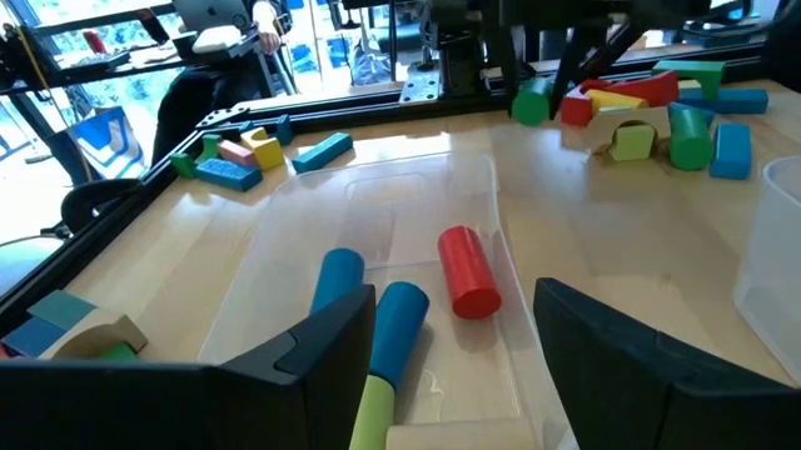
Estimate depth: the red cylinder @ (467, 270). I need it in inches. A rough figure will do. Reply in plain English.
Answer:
The depth of the red cylinder @ (467, 270) is 10 inches.
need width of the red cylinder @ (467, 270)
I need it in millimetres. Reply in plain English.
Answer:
The real width of the red cylinder @ (467, 270) is roughly 28 millimetres.
